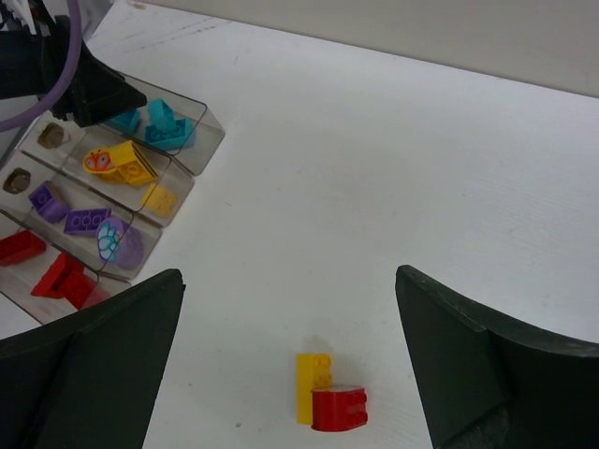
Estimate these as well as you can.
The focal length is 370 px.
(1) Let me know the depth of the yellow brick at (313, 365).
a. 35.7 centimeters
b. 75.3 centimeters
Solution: a.
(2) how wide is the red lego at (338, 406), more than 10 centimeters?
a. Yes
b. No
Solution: b.
